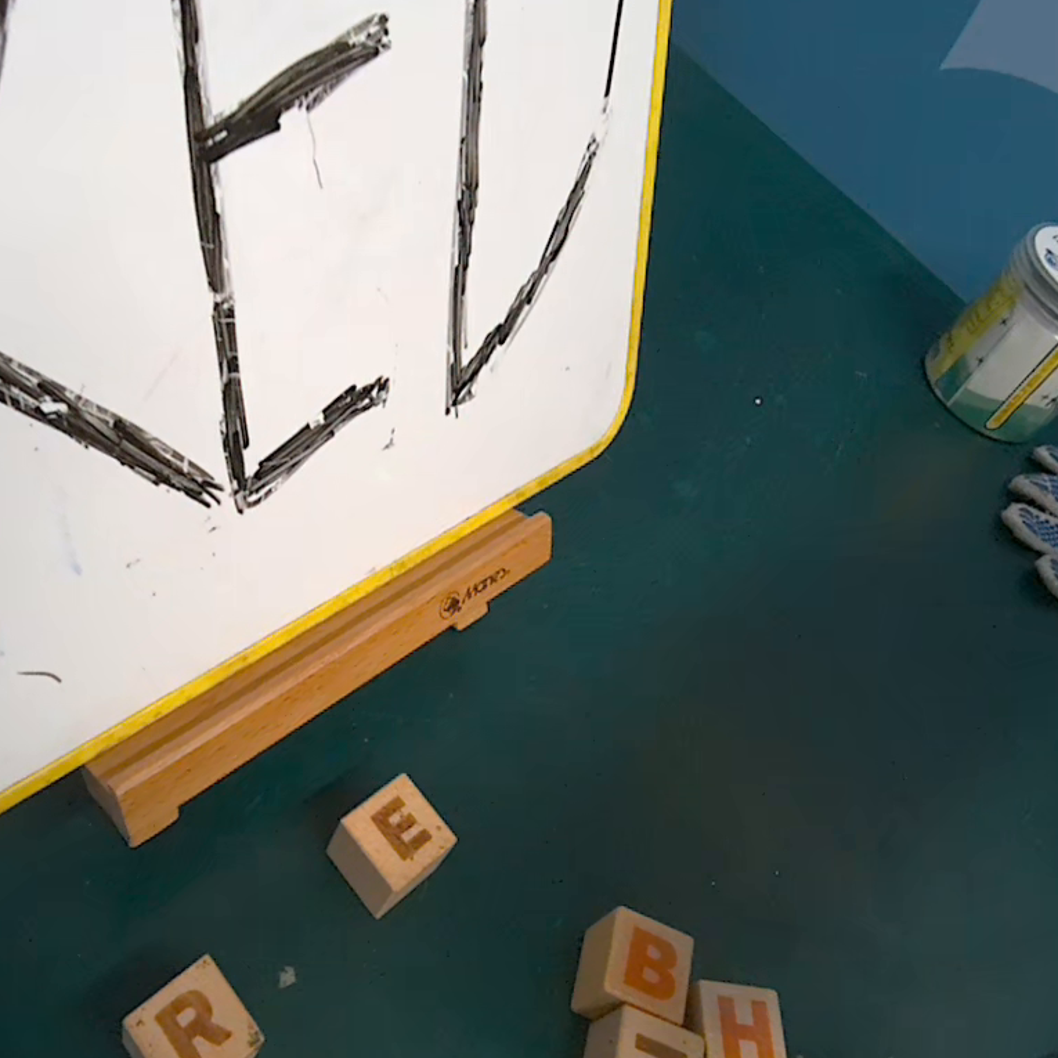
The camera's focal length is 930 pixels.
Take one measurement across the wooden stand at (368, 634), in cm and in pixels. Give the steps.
True size ≈ 18.0 cm
Opposite edges: (105, 810), (546, 516)
Apparent size = √((546 - 105)² + (810 - 516)²) = 530 px
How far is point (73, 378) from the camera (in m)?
0.224
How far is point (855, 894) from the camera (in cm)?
37.5
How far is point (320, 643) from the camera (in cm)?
30.4
